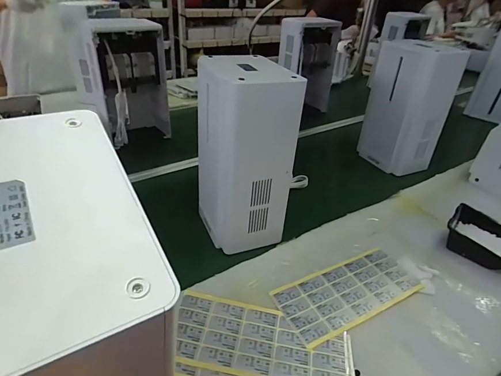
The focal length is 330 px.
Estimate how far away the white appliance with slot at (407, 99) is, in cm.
98.5
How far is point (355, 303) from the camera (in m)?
0.616
